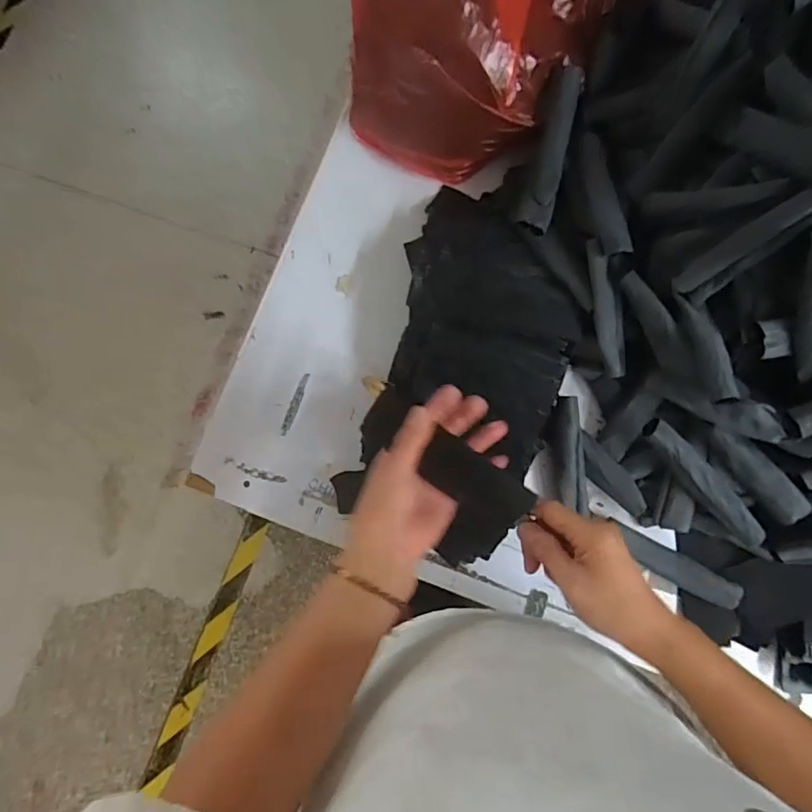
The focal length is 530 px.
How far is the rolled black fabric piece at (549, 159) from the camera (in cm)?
58.8
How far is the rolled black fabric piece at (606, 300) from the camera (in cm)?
57.2
